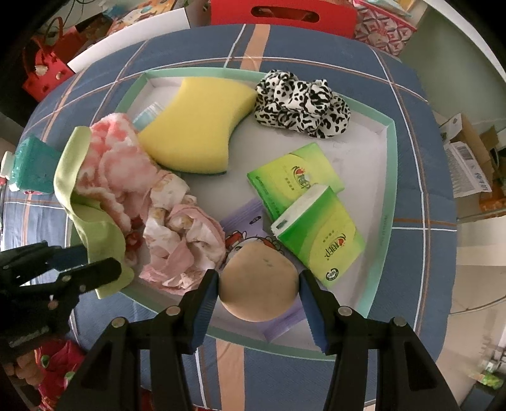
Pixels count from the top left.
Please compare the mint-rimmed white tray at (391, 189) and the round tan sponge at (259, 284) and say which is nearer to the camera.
The round tan sponge is in front.
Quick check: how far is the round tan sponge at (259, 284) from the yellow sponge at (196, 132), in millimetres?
Looks like 113 mm.
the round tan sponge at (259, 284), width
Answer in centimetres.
Roughly 5 cm.
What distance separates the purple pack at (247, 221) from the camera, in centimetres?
Around 14 cm.
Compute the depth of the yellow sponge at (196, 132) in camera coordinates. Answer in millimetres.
126 mm or so.
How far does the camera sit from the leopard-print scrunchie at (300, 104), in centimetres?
Estimated at 13 cm.
